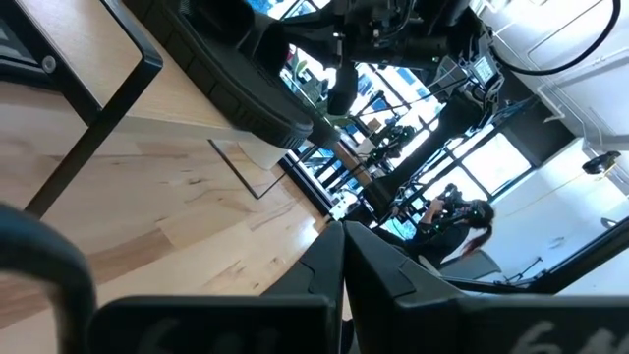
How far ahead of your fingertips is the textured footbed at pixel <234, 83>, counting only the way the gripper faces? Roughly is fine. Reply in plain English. 14 cm from the fingertips.
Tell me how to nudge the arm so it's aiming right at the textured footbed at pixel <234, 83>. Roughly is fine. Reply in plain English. Just 7 cm left and 4 cm up.
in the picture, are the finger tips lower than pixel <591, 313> No.
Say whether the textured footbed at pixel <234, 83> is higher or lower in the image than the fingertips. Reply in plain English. The textured footbed at pixel <234, 83> is higher in the image.
